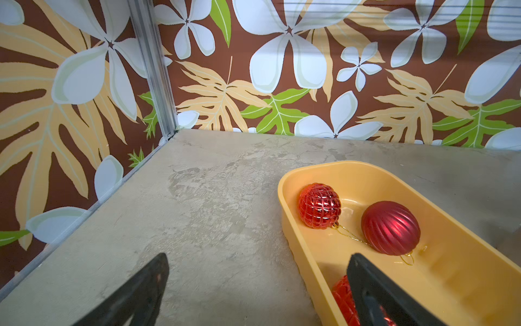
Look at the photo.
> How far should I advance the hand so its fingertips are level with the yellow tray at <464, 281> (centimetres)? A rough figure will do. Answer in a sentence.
Along the gripper's pointing direction, the yellow tray at <464, 281> lies ahead of the fingertips by 5 centimeters.
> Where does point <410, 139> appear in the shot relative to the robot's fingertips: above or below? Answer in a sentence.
In the shot, point <410, 139> is above the robot's fingertips.
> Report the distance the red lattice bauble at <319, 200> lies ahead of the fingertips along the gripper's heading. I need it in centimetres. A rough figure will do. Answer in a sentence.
The forward distance from the fingertips along the tool axis to the red lattice bauble at <319, 200> is 12 centimeters.
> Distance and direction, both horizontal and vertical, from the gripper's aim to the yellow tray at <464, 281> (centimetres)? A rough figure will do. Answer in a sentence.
In the wrist camera view, aligning the jaws with the yellow tray at <464, 281> takes a move of 20 centimeters to the right and 9 centimeters down.
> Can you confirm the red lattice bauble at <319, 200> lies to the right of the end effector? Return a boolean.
true
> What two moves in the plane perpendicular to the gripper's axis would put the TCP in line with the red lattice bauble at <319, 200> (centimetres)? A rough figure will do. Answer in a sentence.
Aligning the claw with the red lattice bauble at <319, 200> in the tool frame takes 8 centimeters to the right and 6 centimeters down.
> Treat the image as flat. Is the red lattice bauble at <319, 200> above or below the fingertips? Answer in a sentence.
The red lattice bauble at <319, 200> appears above the fingertips in the image.
